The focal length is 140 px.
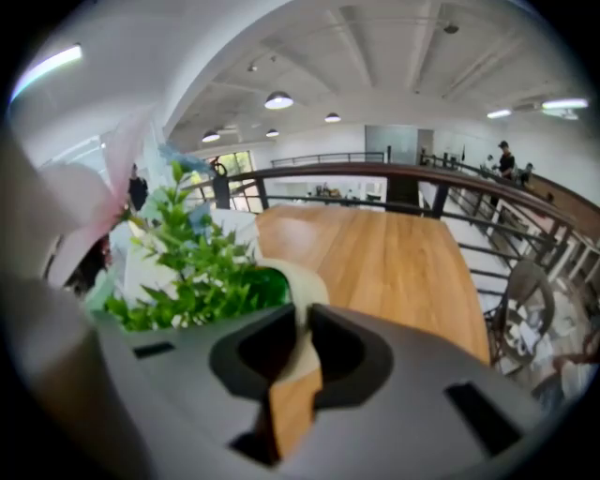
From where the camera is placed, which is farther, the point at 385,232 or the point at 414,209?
the point at 414,209

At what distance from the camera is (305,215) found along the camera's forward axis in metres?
0.734

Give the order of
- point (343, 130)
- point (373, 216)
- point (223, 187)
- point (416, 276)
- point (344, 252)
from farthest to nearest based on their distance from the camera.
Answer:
1. point (343, 130)
2. point (223, 187)
3. point (373, 216)
4. point (344, 252)
5. point (416, 276)

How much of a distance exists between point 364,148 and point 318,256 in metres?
6.499

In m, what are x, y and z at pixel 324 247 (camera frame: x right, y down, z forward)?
(0.074, 0.036, 0.488)

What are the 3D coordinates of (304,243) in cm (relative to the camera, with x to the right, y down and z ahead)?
(0.2, 2.5, 52.6)

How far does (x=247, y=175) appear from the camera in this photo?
1115 millimetres

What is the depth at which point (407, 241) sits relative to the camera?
17.42 inches

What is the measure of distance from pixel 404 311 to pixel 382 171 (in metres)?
0.661

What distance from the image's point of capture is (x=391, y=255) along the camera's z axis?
402mm

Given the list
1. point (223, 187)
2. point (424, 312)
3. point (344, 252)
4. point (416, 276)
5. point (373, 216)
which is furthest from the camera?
point (223, 187)

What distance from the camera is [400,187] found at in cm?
427.4

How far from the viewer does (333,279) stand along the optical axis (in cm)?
36.5

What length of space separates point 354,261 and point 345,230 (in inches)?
7.16

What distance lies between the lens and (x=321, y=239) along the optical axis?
1.739 ft

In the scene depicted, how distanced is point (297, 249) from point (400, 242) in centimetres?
37.1

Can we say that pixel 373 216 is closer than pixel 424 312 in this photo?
No

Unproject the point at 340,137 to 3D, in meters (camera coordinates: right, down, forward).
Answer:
(1.607, -4.309, 5.277)

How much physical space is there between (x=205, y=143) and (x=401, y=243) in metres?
6.534

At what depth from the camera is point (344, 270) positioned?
38.6 cm

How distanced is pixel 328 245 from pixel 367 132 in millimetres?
6446

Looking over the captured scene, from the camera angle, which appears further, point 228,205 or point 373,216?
point 228,205

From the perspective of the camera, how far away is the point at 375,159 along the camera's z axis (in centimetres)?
520.4
